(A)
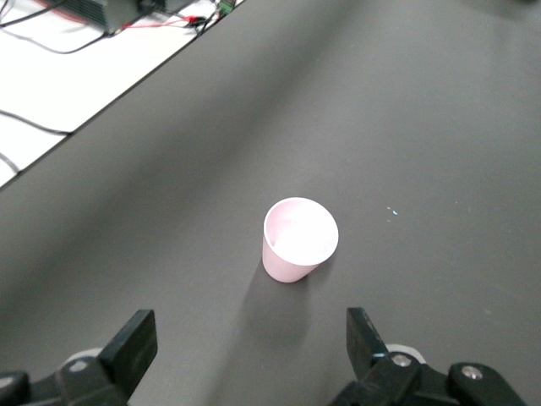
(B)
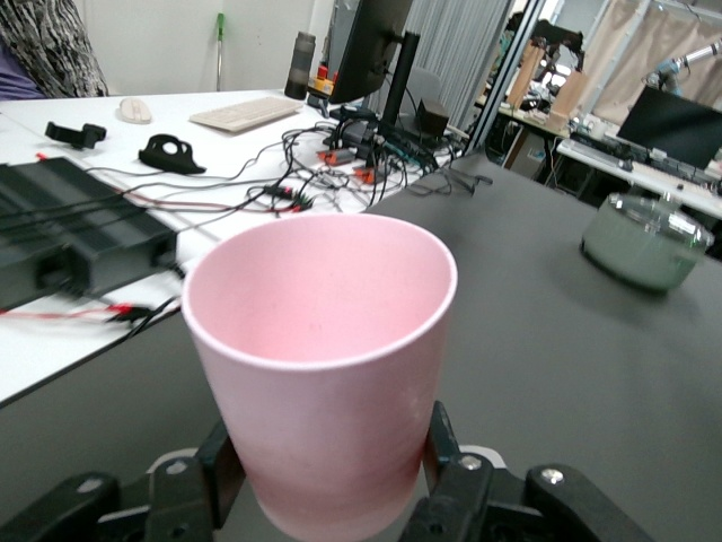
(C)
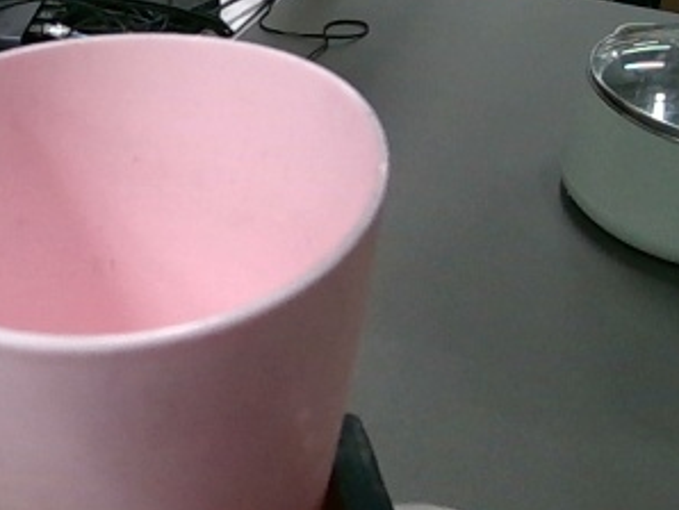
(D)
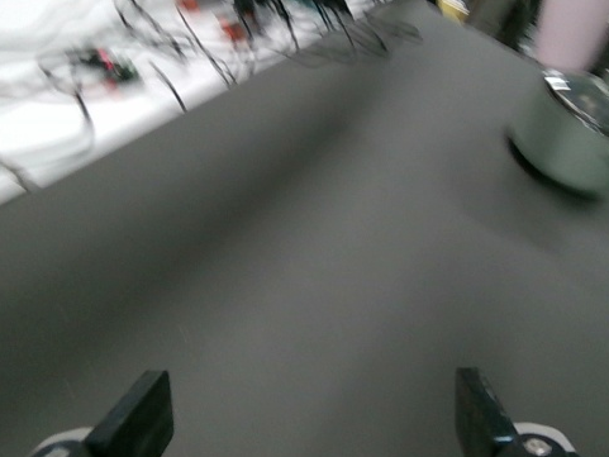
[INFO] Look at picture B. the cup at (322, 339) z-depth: 158 millimeters
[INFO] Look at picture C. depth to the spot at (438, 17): 1212 millimeters
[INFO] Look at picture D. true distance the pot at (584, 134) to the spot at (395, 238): 413 millimeters
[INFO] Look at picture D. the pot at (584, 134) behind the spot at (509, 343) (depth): 195 millimeters
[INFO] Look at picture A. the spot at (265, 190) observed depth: 447 millimeters
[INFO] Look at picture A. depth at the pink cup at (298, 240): 397 millimeters
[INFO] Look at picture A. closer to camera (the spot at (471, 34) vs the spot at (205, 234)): the spot at (205, 234)
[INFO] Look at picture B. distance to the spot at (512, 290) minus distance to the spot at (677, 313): -137 millimeters
